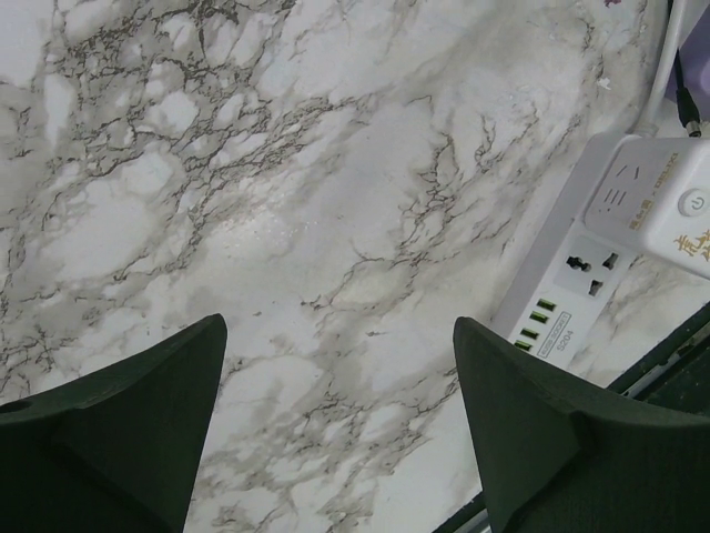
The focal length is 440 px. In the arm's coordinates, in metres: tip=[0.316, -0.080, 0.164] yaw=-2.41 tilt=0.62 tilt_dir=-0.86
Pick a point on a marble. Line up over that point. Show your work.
Marble: pixel (334, 174)
Where the gripper would land: (344, 244)
Error right in the picture ≈ -0.007 m
Error up in the picture ≈ 0.046 m
Picture right, in the arm's axes = (cos(yaw), sin(yaw)) = (cos(-2.41), sin(-2.41)) = (-0.744, -0.668)
Picture up, in the arm's axes = (-sin(yaw), cos(yaw)) = (0.668, -0.744)
Move = error right × picture right + error up × picture up = -0.007 × (-0.744, -0.668) + 0.046 × (0.668, -0.744) = (0.036, -0.030) m
New position = tip + move = (0.316, -0.080) + (0.036, -0.030) = (0.352, -0.110) m
Length of the move = √(0.036² + (-0.030)²) = 0.047 m
Lined up to begin with (within 0.02 m)? 0.047 ≥ 0.02, so no
